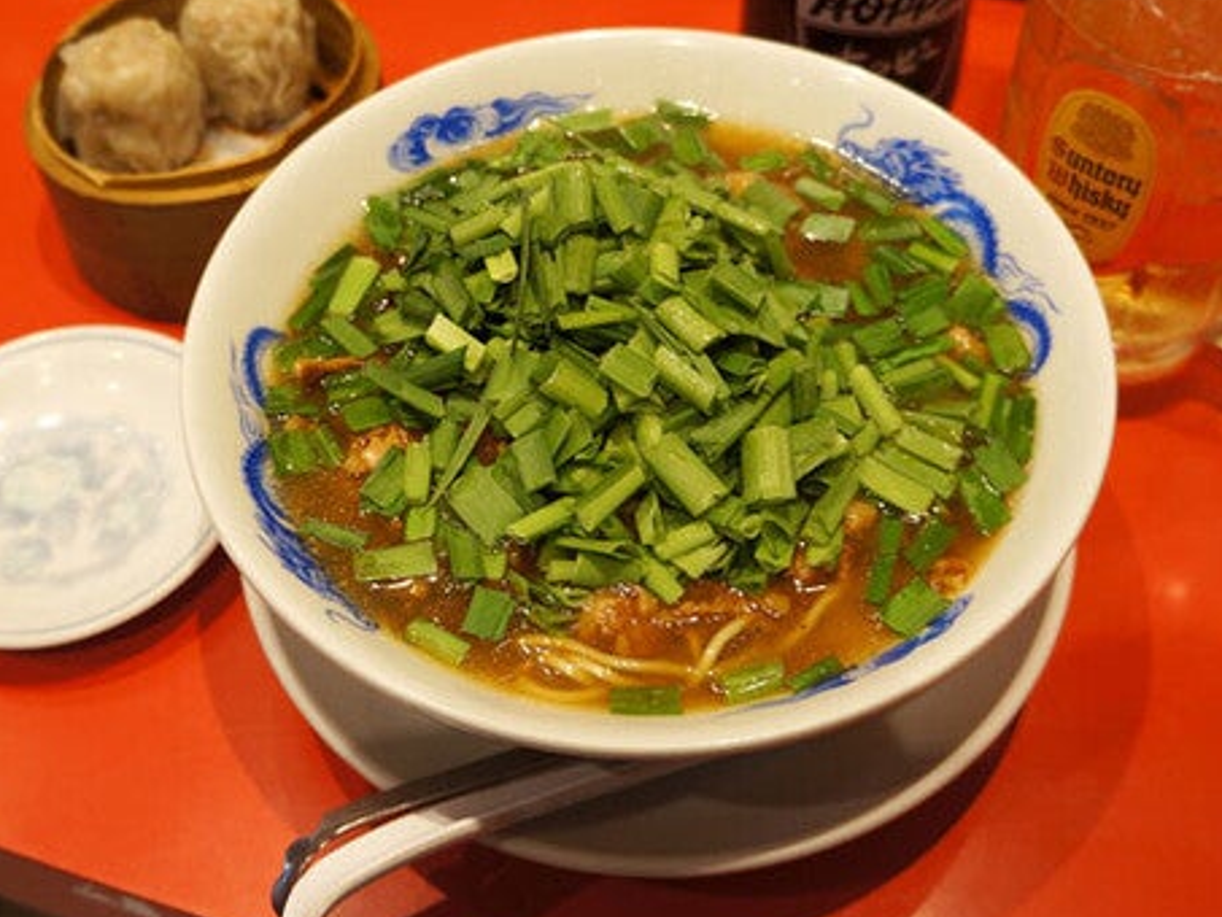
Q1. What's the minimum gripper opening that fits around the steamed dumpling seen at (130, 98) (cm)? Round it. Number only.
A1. 4

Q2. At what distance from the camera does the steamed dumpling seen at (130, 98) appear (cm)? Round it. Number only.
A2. 54

